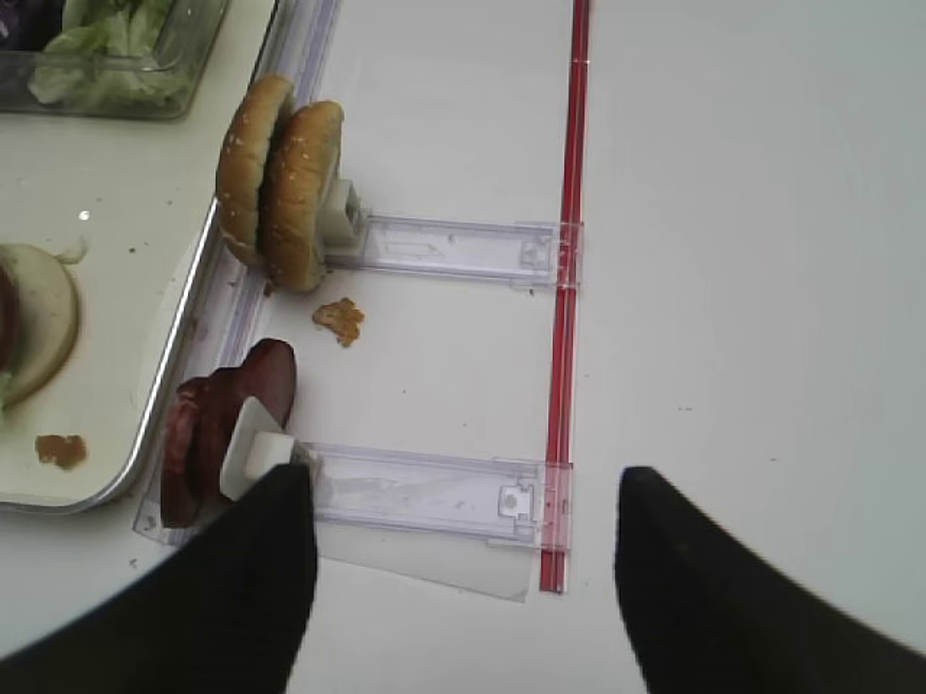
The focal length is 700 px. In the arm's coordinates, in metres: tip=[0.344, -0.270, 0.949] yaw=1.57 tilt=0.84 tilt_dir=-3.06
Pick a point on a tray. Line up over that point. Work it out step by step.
Tray: pixel (136, 288)
Where the gripper would land: (501, 615)
Gap right in the picture ≈ -0.186 m
Gap up in the picture ≈ 0.157 m
Picture right, in the arm's axes = (cos(yaw), sin(yaw)) = (cos(1.57), sin(1.57)) = (0.001, 1.000)
Picture up, in the arm's axes = (-sin(yaw), cos(yaw)) = (-1.000, 0.001)
Move = gap right × picture right + gap up × picture up = -0.186 × (0.001, 1.000) + 0.157 × (-1.000, 0.001) = (-0.157, -0.186) m
Target = tip + move = (0.344, -0.270) + (-0.157, -0.186) = (0.187, -0.456) m
Distance to move = √((-0.157)² + (-0.186)²) = 0.243 m
Already lined up (within 0.02 m)? 0.243 ≥ 0.02, so no
